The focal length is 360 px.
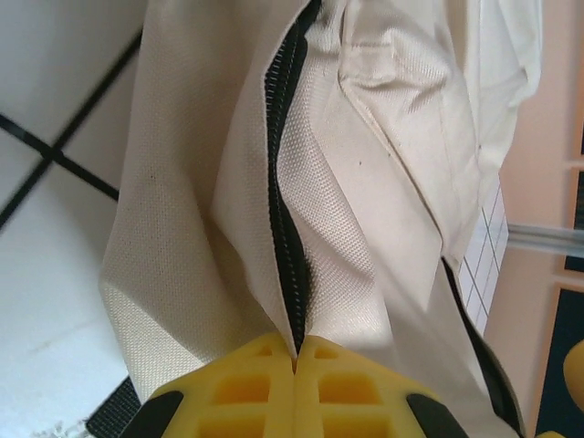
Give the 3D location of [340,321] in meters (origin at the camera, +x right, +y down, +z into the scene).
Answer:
(0.014, 0.028, 0.099)

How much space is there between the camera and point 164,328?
0.356ft

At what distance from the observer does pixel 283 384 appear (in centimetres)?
6.7

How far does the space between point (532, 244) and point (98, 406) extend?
90.9 centimetres

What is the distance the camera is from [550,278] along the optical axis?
2.517 ft

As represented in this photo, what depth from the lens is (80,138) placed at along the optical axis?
12.6 centimetres

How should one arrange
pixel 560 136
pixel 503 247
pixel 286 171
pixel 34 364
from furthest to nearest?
pixel 503 247, pixel 560 136, pixel 34 364, pixel 286 171

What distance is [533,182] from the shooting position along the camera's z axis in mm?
676

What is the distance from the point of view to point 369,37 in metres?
0.17

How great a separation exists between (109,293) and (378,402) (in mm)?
85

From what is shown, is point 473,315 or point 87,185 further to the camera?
point 473,315

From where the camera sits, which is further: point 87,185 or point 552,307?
point 552,307

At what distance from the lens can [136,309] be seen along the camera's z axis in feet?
0.36

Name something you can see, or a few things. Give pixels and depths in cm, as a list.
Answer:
- white tiled table (55, 274): 12.5 cm

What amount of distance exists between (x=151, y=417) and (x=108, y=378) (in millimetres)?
104

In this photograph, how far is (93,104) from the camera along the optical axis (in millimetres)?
128

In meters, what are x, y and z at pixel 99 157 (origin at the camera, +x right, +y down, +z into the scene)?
(-0.070, -0.023, 0.132)

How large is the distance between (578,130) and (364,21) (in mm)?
546
